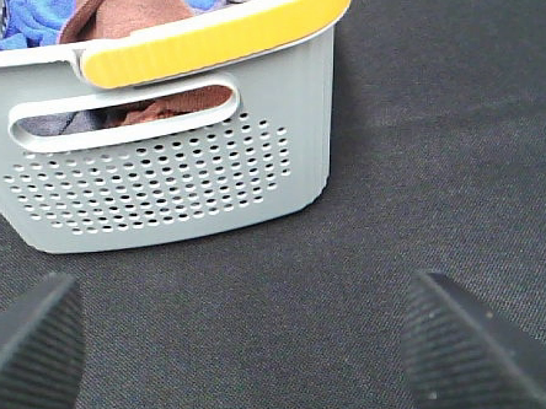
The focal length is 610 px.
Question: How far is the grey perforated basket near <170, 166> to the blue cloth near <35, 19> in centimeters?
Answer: 22.4

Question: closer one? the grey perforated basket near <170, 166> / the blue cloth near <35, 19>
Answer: grey perforated basket

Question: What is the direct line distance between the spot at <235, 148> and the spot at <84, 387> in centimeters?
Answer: 17.4

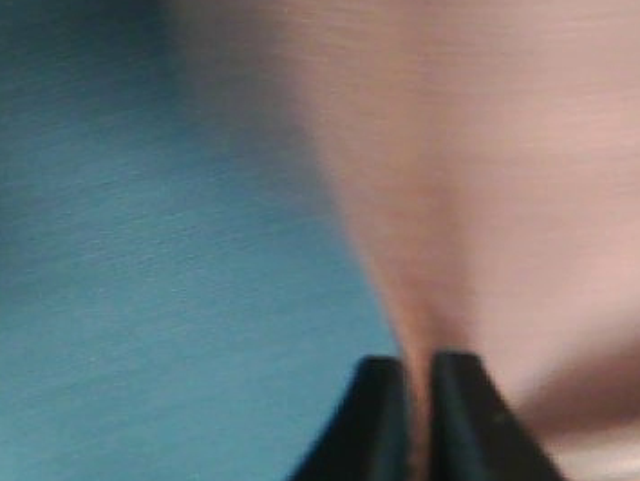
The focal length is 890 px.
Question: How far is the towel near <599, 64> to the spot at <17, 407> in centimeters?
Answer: 13.7

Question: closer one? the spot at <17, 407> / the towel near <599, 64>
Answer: towel near <599, 64>

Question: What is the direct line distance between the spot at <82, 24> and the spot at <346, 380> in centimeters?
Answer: 9.1

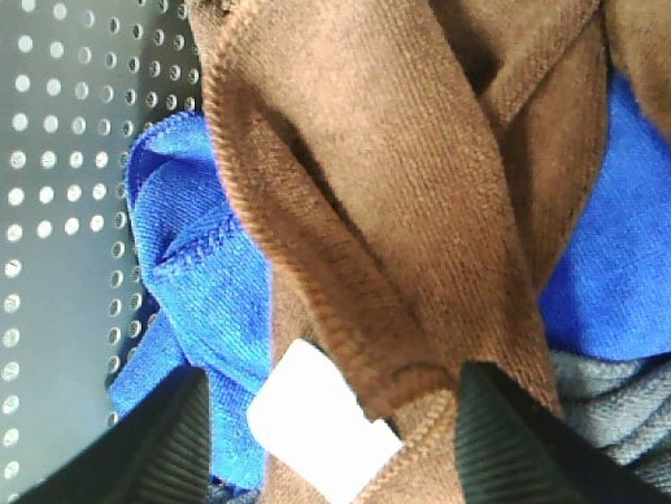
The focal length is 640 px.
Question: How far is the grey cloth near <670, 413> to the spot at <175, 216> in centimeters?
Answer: 15.3

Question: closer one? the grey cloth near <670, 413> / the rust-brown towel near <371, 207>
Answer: rust-brown towel

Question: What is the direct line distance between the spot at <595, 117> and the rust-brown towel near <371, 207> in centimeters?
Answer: 6.6

